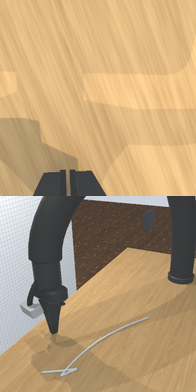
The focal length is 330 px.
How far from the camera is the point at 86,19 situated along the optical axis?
0.08 m

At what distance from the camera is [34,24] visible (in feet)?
0.27

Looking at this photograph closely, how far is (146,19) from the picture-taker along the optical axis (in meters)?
0.08

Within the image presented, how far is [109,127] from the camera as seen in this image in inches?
3.48

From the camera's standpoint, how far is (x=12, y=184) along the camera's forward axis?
9.2 cm

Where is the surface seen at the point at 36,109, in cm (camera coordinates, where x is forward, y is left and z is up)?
(8.7, 1.6, -0.3)

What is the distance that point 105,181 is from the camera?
0.301 ft

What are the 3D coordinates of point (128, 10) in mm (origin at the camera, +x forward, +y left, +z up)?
(82, -7, 21)

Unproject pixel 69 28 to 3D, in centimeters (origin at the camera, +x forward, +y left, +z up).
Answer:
(8.3, 0.7, 1.8)

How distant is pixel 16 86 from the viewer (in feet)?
0.28

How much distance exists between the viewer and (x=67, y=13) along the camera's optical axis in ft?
0.27

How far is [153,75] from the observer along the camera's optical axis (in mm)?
86
